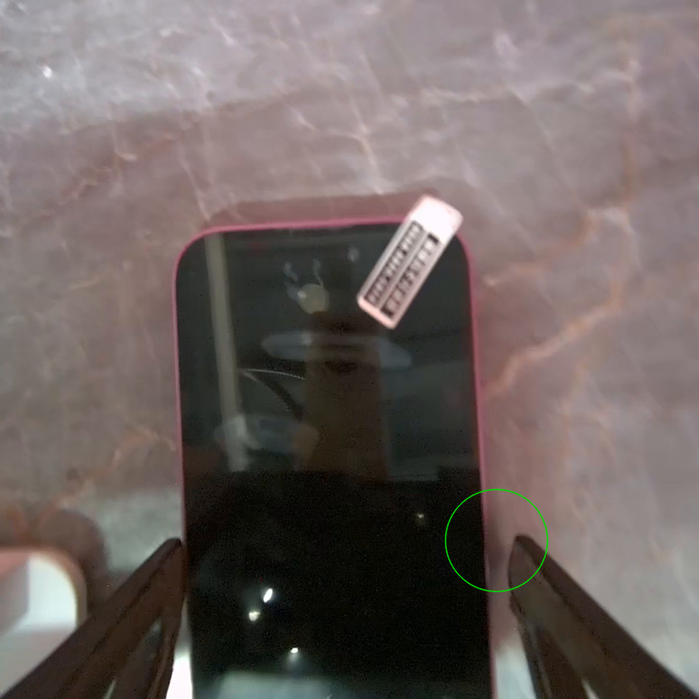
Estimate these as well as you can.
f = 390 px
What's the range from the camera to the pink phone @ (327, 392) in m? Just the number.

0.091

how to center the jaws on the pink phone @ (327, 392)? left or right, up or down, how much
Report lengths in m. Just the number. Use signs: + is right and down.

[-0.002, -0.036]

